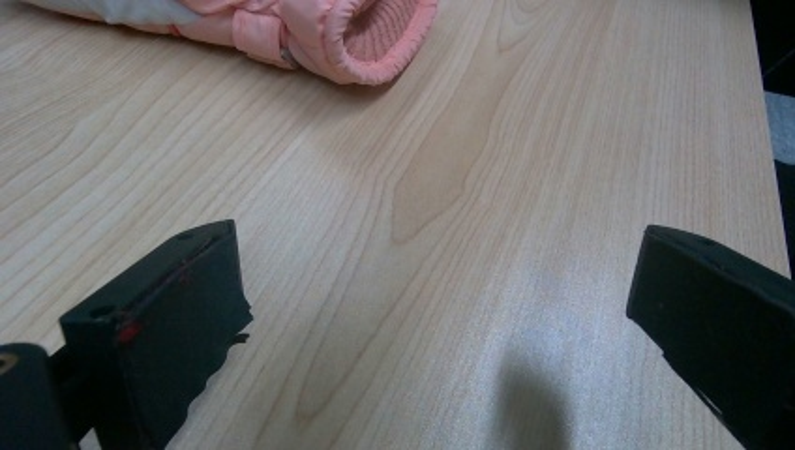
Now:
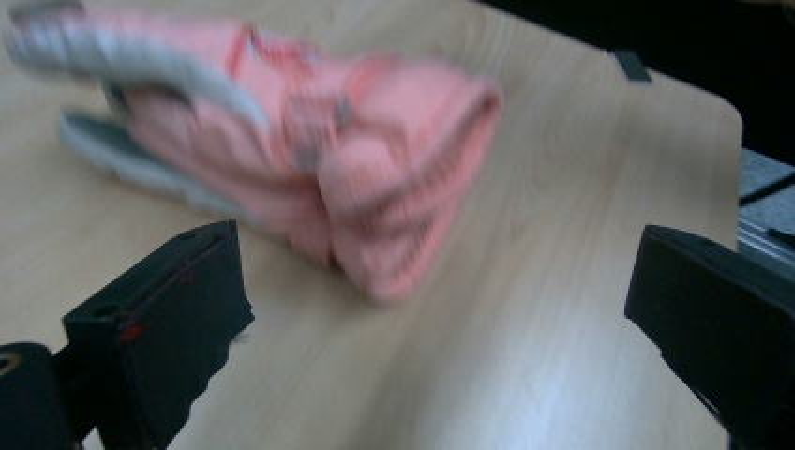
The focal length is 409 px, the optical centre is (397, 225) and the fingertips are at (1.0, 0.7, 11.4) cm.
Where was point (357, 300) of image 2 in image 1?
[335, 91]
